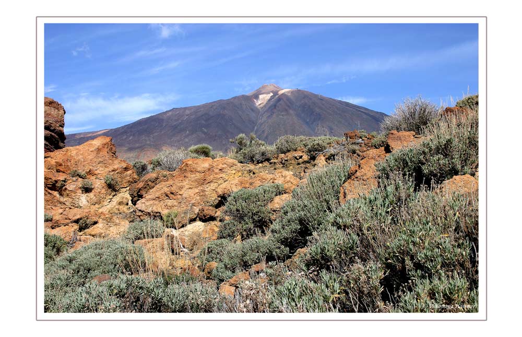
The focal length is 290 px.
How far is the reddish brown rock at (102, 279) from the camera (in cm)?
343.6
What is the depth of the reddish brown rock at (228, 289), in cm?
299.4
